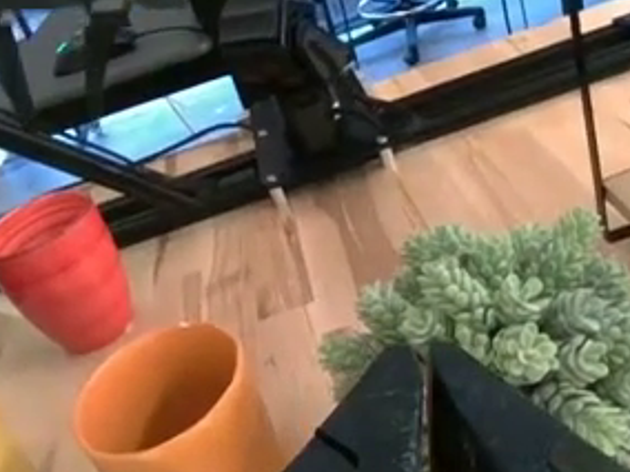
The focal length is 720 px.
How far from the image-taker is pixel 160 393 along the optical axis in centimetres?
38.6

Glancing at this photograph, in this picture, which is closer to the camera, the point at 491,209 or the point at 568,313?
the point at 568,313

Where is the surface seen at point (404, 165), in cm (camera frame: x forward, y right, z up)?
(65.1, 8.3, 6.4)

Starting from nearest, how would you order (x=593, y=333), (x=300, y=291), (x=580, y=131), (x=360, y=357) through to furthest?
1. (x=593, y=333)
2. (x=360, y=357)
3. (x=300, y=291)
4. (x=580, y=131)

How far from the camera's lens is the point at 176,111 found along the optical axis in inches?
37.18

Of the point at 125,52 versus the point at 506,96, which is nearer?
the point at 506,96

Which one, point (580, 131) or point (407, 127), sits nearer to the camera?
point (580, 131)

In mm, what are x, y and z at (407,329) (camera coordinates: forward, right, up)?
(267, 35, -35)

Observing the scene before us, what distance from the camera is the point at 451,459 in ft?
0.265

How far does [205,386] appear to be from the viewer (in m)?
0.386

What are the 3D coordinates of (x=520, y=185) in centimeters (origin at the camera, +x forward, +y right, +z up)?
(56.5, 16.4, 4.0)

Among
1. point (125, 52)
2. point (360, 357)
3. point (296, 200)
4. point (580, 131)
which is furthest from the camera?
point (125, 52)

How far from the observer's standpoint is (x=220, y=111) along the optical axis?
898mm

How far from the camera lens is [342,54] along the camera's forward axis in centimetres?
65.3

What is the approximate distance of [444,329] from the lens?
0.266 metres

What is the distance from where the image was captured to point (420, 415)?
0.079 meters

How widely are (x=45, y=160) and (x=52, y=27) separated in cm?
70.9

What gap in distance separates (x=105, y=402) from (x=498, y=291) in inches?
8.29

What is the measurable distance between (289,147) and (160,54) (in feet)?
1.206

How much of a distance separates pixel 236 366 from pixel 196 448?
0.138 feet

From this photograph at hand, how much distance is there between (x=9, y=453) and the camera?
422mm

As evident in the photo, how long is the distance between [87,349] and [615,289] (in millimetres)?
407

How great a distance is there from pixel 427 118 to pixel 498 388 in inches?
24.47
